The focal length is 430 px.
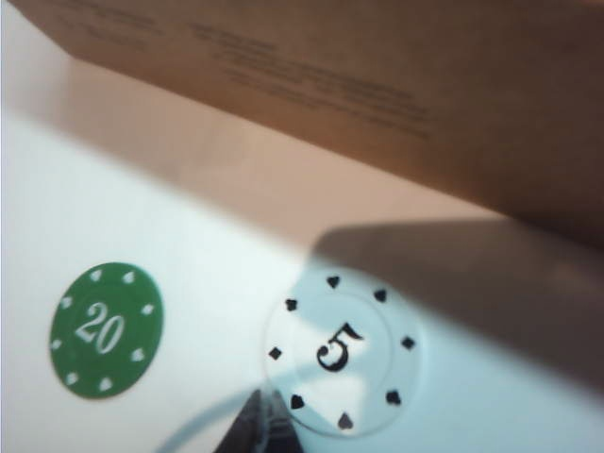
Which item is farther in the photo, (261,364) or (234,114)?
(234,114)

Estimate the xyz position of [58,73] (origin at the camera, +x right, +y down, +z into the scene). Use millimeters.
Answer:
(-94, -57, 162)

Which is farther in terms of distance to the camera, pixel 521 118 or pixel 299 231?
pixel 299 231

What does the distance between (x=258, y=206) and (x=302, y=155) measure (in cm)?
1.9

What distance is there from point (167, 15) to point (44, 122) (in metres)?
0.10

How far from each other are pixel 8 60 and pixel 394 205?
168mm

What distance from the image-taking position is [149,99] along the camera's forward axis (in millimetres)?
144

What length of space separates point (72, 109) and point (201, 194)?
67 millimetres

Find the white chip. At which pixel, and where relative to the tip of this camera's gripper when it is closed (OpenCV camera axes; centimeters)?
(342, 350), offset (1.7, -0.7, 0.9)

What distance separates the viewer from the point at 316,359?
0.347ft

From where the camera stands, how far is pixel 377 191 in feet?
0.37

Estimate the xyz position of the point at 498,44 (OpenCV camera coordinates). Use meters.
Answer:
(0.023, -0.022, 0.052)

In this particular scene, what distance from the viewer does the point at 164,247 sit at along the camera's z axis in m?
0.13

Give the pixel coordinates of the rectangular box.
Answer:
(378, 86)

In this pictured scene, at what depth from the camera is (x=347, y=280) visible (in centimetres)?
10.8

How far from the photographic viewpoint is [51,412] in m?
0.12

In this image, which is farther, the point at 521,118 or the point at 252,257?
the point at 252,257

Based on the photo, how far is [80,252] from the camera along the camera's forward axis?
0.449 feet

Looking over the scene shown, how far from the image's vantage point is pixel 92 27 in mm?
120
